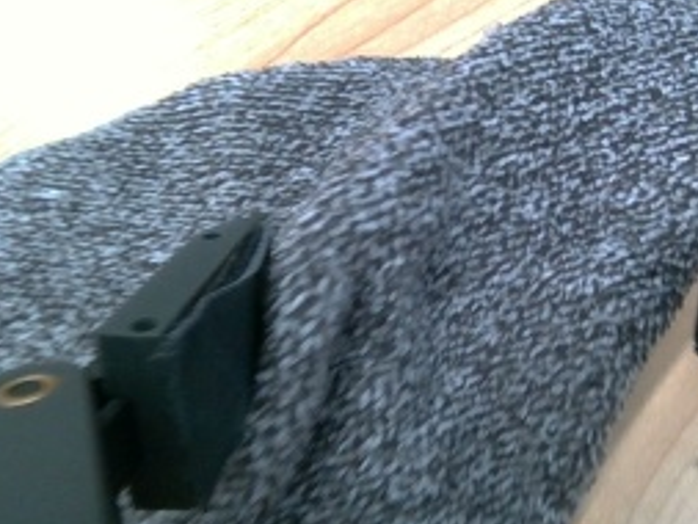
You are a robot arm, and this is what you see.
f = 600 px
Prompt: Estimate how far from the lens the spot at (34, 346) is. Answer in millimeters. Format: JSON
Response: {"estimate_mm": 105}

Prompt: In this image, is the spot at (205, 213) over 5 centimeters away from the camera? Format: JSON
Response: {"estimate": true}

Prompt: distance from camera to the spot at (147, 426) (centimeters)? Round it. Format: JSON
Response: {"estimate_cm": 7}

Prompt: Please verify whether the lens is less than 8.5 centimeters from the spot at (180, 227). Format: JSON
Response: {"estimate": false}

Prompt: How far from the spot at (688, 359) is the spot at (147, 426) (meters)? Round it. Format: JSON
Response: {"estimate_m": 0.11}

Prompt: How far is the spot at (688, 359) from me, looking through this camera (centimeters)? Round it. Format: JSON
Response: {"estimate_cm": 12}

